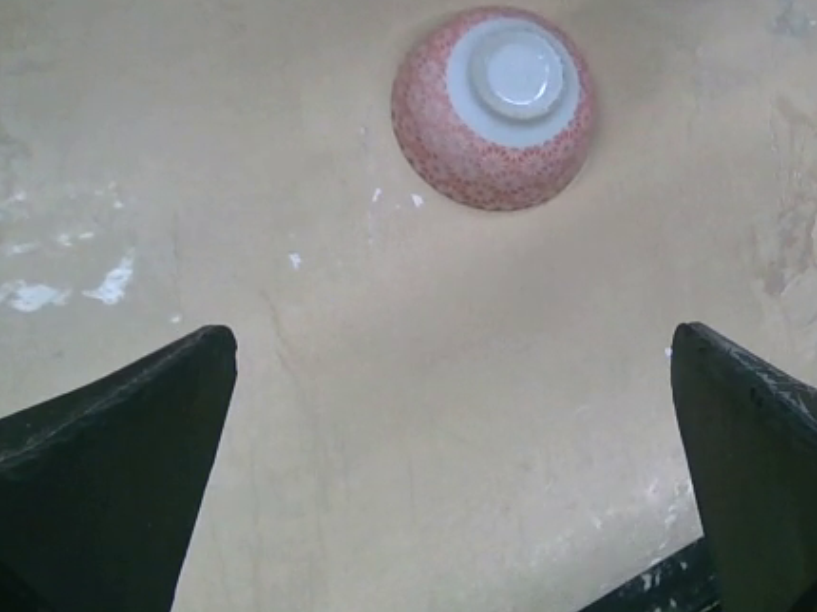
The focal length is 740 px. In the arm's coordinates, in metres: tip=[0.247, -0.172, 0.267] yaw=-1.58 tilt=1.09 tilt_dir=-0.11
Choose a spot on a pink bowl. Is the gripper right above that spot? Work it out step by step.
Pink bowl: at (493, 105)
Where the gripper would land: (376, 382)
Offset right in the image ≈ 0.048 m
Offset up in the image ≈ 0.130 m
Image right, in the arm's axes = (cos(yaw), sin(yaw)) = (cos(-1.58), sin(-1.58)) = (-0.009, -1.000)
Image up, in the arm's axes = (-sin(yaw), cos(yaw)) = (1.000, -0.009)
Move = offset right * image right + offset up * image up = 0.048 * (-0.009, -1.000) + 0.130 * (1.000, -0.009) = (0.130, -0.049) m
New position = tip + move = (0.247, -0.172) + (0.130, -0.049) = (0.377, -0.221) m
Distance to move = sqrt(0.130^2 + (-0.049)^2) = 0.139 m
Lined up (within 0.02 m)? 0.139 >= 0.02, so no
